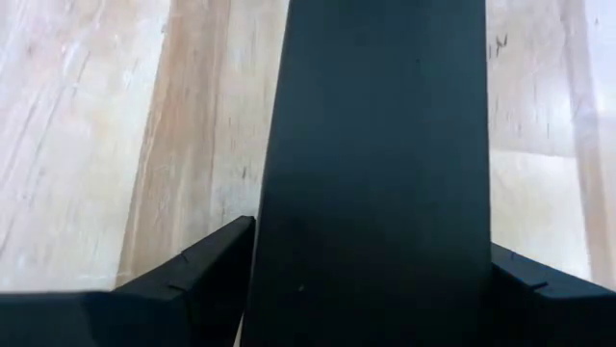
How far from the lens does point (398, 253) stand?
0.067 m

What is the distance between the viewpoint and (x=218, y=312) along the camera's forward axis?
0.073m

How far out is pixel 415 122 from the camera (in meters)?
0.072

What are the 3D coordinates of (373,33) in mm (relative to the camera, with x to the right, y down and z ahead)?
(15, -34, 75)

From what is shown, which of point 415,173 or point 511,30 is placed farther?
point 511,30

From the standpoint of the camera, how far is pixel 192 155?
107 mm

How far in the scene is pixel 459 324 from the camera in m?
0.065

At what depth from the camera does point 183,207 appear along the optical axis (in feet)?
0.340

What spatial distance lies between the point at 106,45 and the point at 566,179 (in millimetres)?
183

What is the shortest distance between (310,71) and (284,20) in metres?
0.062

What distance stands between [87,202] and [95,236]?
1.1 cm

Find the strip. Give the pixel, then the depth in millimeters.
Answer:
(374, 165), 69 millimeters

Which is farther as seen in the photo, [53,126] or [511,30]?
[511,30]

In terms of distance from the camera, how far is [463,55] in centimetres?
7.5

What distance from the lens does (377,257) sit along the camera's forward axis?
2.61 inches

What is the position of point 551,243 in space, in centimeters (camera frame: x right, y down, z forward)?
(9.2, 2.6, 11.8)

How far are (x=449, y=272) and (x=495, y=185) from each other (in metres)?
0.069

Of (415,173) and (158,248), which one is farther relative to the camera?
(158,248)
